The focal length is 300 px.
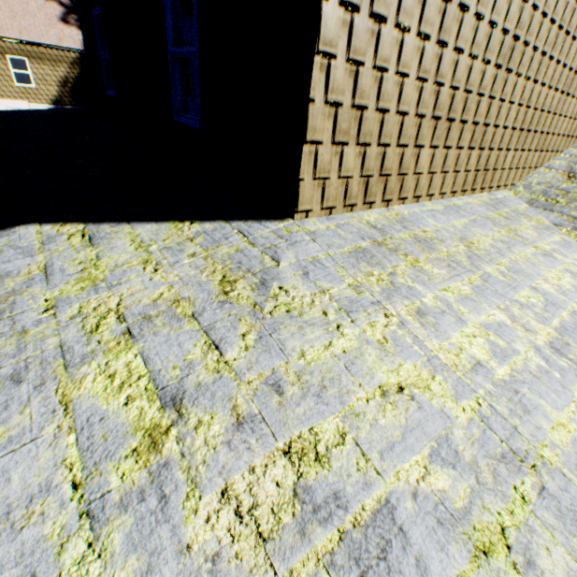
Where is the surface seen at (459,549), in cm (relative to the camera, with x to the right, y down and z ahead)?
(68, 105, 117)

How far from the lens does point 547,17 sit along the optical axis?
364 cm

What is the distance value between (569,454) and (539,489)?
37 centimetres

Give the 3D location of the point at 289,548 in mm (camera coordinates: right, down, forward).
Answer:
(4, 937, 1061)

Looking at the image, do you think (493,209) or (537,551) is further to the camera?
(493,209)

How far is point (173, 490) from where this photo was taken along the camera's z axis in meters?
1.14

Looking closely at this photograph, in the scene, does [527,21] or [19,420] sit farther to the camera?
[527,21]

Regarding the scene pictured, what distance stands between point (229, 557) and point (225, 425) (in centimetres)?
45

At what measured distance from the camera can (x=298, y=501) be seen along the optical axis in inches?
46.2

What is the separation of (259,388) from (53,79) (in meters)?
29.4

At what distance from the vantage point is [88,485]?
1.17 metres

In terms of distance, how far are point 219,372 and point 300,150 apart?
1936 millimetres

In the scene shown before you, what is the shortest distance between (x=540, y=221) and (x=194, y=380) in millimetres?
5572

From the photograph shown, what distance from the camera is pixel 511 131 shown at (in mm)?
4536

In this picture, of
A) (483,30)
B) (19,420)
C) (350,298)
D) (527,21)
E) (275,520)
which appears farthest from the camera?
(527,21)

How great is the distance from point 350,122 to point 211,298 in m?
1.97

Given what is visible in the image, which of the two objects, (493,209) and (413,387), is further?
(493,209)

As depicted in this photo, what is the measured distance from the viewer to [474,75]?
3.36 m

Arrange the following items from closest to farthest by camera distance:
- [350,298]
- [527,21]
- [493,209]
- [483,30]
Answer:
[350,298] → [483,30] → [527,21] → [493,209]

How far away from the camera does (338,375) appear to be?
1660mm

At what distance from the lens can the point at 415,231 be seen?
10.8 ft

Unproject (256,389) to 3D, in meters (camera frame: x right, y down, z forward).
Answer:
(-0.16, 0.51, 1.49)

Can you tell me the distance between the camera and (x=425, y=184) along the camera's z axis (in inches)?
152
